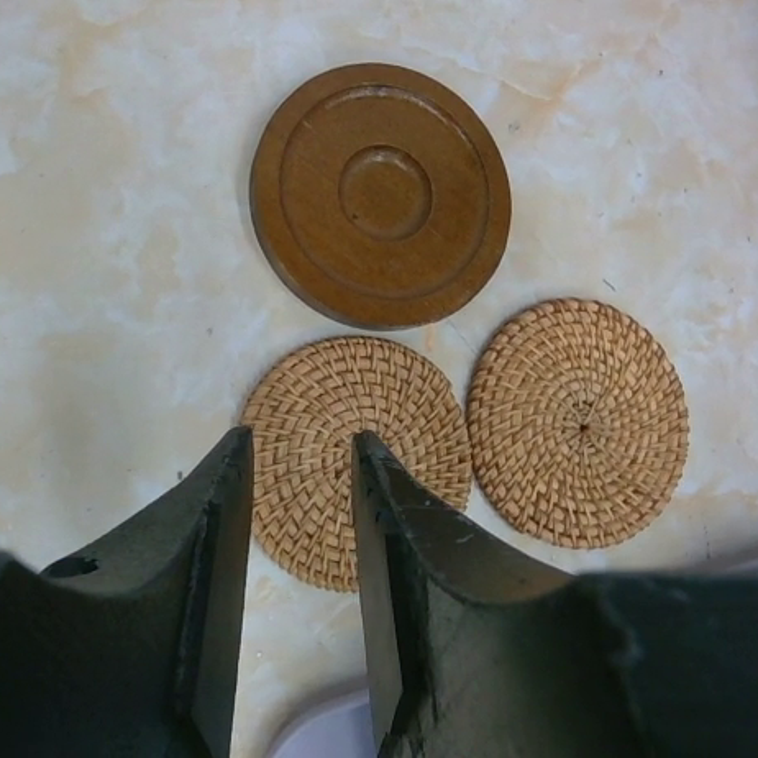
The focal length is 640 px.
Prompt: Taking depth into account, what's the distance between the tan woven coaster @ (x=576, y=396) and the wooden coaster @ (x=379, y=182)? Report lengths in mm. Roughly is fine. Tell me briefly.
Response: Approximately 123 mm.

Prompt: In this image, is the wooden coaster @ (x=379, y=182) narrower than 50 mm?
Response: nope

